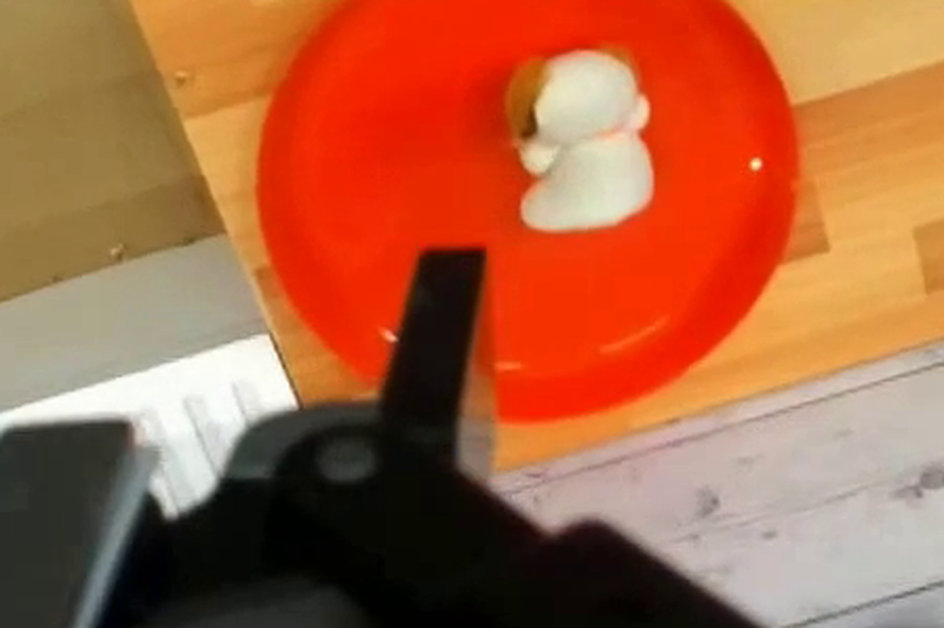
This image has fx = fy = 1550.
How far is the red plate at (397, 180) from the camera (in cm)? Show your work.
Actual size ≈ 17.9 cm
Opposite edges: (274, 99), (785, 244)
Size in pixels = √((785 - 274)² + (244 - 99)²) = 531 px
Depth = focal length · actual size / size in pixels = 1550 · 17.9 / 531 = 52.3 cm
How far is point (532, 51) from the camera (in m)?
0.524
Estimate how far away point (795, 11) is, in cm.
53.0
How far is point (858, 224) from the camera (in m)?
0.556
